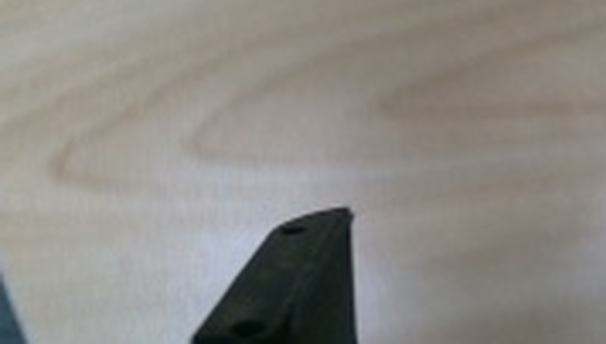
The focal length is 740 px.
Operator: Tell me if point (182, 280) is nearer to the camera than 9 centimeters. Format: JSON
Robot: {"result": false}
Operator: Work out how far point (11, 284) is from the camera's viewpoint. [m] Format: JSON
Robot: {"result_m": 0.172}
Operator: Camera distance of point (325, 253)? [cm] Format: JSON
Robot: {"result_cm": 9.1}
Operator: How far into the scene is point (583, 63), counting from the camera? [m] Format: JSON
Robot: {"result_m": 0.141}
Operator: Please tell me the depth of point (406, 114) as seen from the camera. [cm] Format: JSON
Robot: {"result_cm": 14.9}
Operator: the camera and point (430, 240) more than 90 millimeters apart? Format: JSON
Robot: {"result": true}
